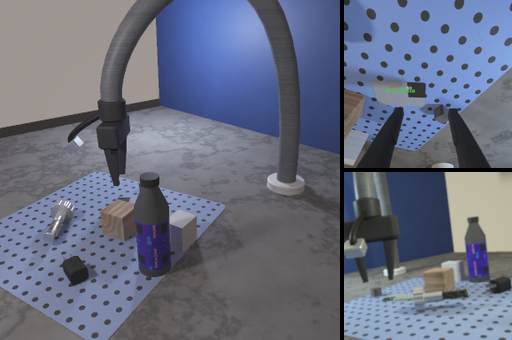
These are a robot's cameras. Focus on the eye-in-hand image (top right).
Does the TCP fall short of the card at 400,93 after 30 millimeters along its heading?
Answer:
Yes
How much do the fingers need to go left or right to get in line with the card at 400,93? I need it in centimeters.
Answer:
Left: 4.5 centimeters
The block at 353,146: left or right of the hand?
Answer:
Left
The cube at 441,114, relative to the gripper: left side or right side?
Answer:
Right
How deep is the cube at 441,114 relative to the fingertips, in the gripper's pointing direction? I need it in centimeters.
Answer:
Around 2.9 centimeters
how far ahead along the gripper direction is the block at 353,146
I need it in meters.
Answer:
Around 0.017 meters
